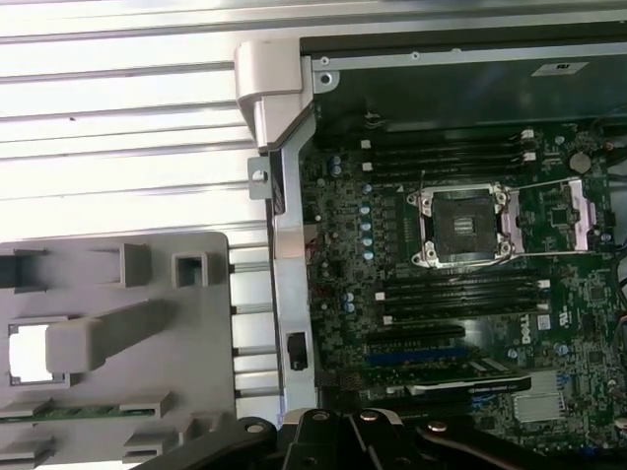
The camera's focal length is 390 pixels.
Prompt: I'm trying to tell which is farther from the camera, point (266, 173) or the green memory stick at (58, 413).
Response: the green memory stick at (58, 413)

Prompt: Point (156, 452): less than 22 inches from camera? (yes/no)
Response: yes

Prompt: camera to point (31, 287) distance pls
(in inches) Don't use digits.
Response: thirteen inches

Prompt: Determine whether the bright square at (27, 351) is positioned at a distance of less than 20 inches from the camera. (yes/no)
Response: yes

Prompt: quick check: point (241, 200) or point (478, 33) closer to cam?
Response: point (478, 33)

